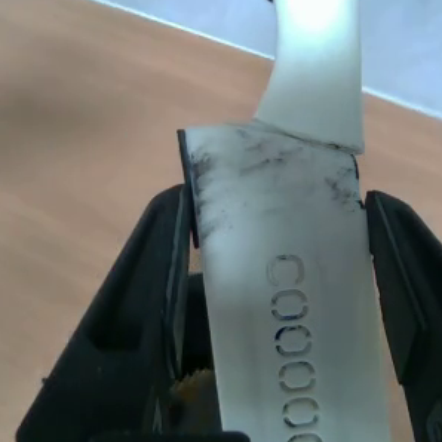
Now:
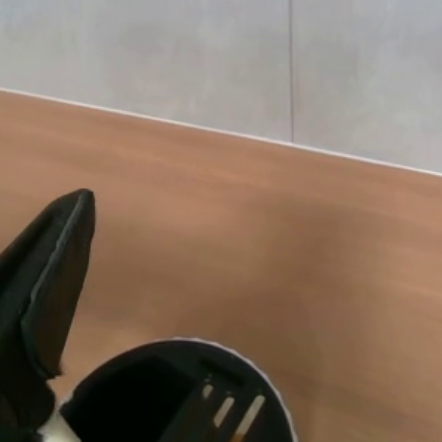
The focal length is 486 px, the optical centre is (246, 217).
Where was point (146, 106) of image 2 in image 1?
[175, 14]
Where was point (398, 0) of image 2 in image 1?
out of view
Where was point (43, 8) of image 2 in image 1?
out of view
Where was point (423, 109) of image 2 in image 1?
out of view
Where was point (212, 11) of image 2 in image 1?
out of view
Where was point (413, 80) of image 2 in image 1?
out of view
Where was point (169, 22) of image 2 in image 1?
out of view
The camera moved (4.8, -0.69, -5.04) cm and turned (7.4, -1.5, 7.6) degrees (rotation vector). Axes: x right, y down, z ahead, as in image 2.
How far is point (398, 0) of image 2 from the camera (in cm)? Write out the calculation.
Match in image 1: out of view, so can't triangulate
Estimated depth: about 51.3 cm
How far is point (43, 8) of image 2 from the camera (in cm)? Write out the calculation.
Match in image 1: out of view, so can't triangulate
Estimated depth: about 72.5 cm
